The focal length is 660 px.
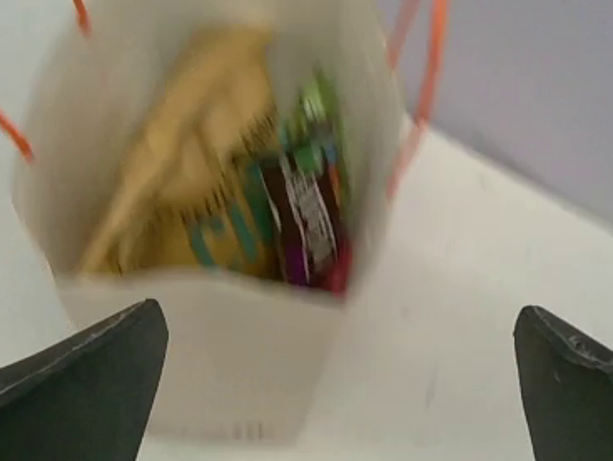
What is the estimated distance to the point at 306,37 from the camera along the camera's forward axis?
1.305 ft

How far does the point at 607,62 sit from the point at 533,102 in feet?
0.258

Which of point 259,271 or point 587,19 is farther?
point 587,19

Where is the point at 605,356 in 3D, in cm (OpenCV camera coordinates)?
(5.2, 2.2, 10.8)

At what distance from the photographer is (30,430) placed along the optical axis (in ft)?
0.309

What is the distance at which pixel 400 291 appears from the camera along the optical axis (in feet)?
1.811

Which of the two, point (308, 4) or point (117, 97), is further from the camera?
point (308, 4)

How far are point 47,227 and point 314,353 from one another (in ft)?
0.435

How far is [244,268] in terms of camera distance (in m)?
0.351

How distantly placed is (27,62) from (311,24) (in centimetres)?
35.7

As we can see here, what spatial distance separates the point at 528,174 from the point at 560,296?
12.2 centimetres

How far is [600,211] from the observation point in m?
0.590

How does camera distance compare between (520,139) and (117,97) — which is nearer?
(117,97)

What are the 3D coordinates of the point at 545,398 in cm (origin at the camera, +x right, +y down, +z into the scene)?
(4.7, 3.3, 12.4)

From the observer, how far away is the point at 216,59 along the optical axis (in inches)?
14.42

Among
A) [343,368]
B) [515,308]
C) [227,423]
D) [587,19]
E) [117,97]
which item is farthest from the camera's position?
[515,308]

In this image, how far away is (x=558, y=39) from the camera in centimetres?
48.0

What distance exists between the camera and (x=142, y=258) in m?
0.326

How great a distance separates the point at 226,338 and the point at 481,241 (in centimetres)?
34.4

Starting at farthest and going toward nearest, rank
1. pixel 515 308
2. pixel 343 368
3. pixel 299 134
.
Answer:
pixel 515 308 > pixel 343 368 > pixel 299 134

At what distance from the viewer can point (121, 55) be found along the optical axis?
0.349m

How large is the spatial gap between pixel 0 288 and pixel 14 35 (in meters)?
0.260

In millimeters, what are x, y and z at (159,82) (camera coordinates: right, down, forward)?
(-81, -82, 372)
